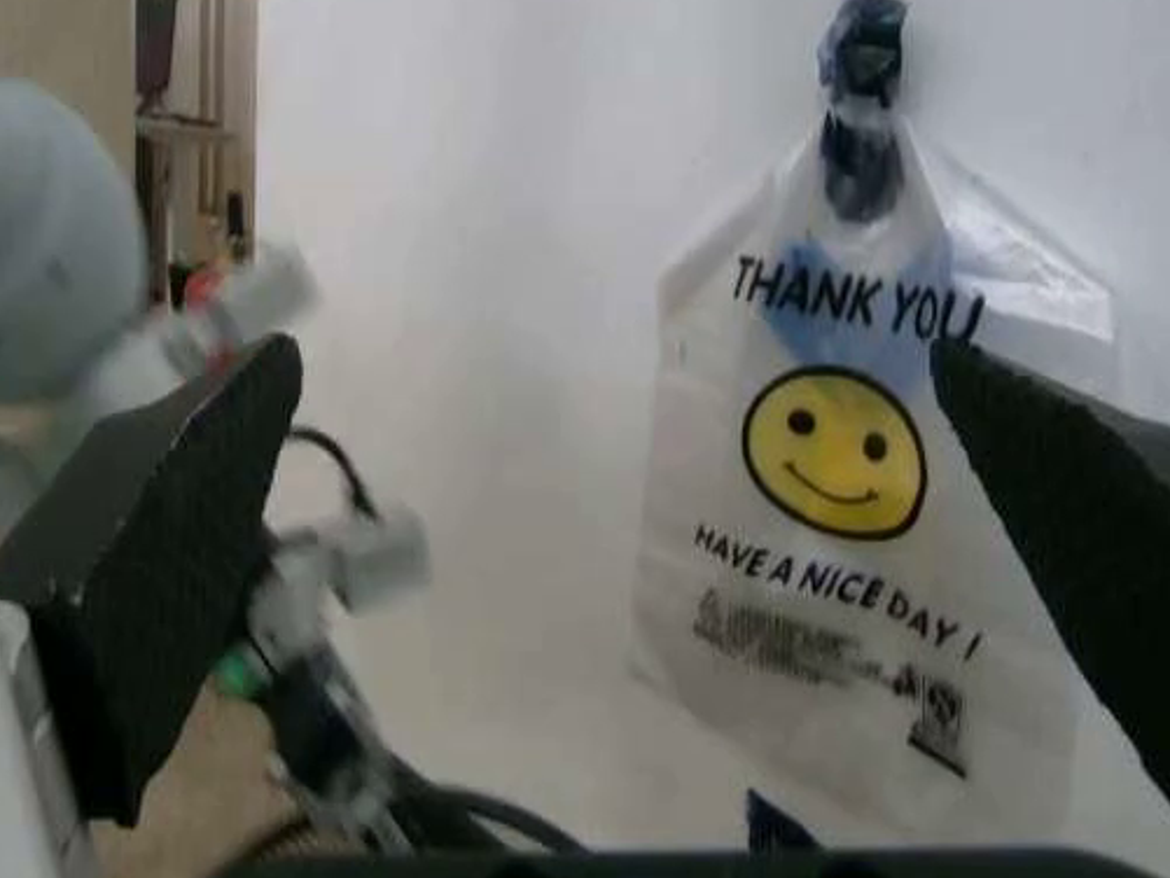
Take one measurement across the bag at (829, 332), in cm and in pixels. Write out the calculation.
True size: about 28.7 cm
Opposite edges: (662, 319), (1113, 355)
Size in the image = sqrt((1113 - 662)^2 + (355 - 319)^2) = 452 px
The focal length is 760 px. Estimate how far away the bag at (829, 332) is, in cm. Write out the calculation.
Depth = focal length * true size / size in the image = 760 * 28.7 / 452 = 48.3 cm
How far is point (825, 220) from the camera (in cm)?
51.0
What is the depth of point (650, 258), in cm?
60.9
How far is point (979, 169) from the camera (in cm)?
45.5
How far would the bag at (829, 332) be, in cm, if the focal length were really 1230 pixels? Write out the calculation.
Depth = focal length * true size / size in the image = 1230 * 28.7 / 452 = 78.1 cm
